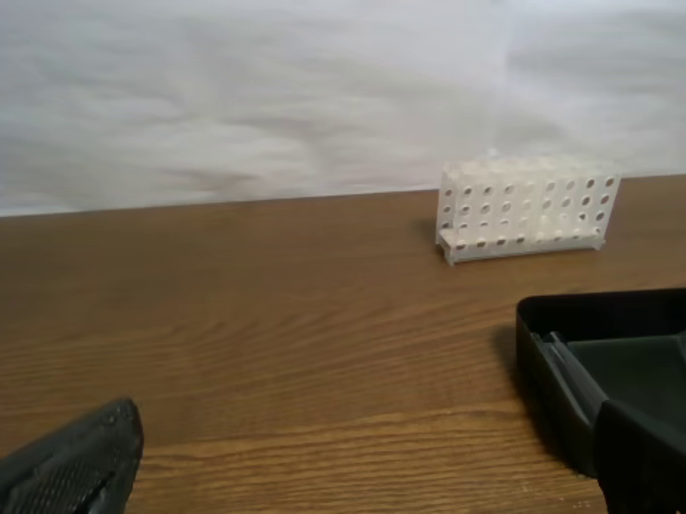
Operator: Estimate how much forward motion is left before the fingertips come level with the black tray at x=603, y=320. Give it in mm. Tell me briefly.
Robot: Approximately 249 mm.
Operator: Lateral shift needed to align the end effector with the black tray at x=603, y=320, in mm? Tell me briefly.
Robot: Around 177 mm to the right.
